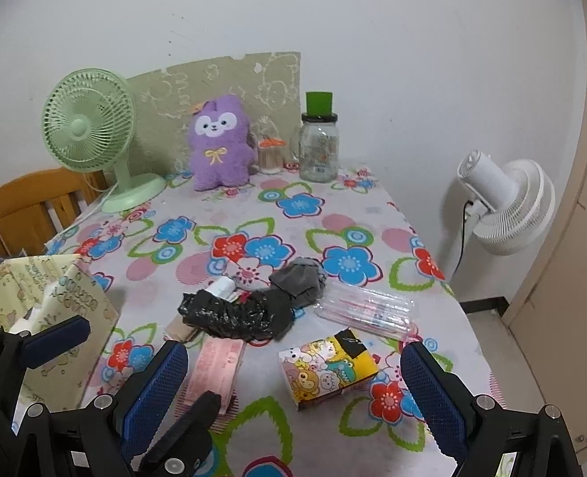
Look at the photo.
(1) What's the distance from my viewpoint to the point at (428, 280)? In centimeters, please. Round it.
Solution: 32 cm.
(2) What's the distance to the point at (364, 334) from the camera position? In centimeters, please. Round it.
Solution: That's 26 cm.
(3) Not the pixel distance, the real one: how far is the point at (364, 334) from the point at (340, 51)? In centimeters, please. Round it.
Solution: Best guess: 61 cm.
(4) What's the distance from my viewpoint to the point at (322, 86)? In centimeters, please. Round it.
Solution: That's 58 cm.
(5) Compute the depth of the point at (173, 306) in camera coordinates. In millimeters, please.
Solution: Looks like 294 mm.
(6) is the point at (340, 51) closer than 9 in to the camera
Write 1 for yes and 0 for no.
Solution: 0
